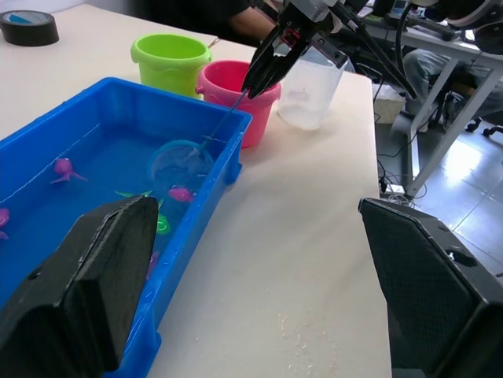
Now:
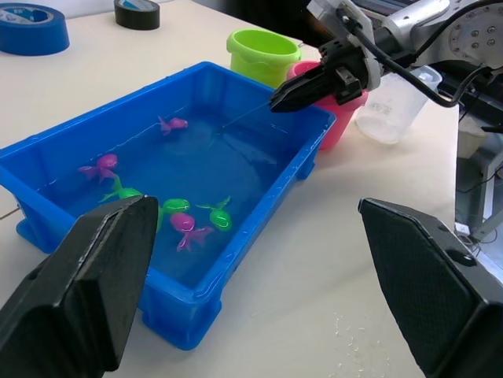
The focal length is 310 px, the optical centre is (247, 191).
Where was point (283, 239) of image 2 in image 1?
[218, 251]
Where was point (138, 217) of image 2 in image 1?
on the gripper
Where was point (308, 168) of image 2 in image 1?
[235, 170]
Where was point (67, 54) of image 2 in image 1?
out of view
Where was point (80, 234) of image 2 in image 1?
on the gripper
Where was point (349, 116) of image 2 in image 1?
[267, 110]
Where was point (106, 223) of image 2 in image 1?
on the gripper
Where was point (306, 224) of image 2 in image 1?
[240, 230]
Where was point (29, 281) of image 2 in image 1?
on the gripper
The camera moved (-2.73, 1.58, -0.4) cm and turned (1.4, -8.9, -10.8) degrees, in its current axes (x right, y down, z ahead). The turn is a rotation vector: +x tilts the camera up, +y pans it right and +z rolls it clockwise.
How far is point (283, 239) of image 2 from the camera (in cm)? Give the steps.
In image 1: (218, 251)
Lens distortion: small
With the camera's turn undone = (218, 251) rotated by (-1.4, 8.9, 10.8) degrees = (255, 257)
Parallax in x = 255 − 283 = -28 px
Pixels from centre = 255 − 247 = 8 px
Depth = (focal length × move right − pixels from centre × move ahead) ÷ parallax = (310 × (-2.73) − 8 × (-0.4)) ÷ (-28) = (-846.3 − (-3.2)) ÷ (-28) = -843.1 ÷ (-28) = 30.1 cm
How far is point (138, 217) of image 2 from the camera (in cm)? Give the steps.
In image 1: it moves with the camera, so can't triangulate
Estimated depth ≈ 8.3 cm
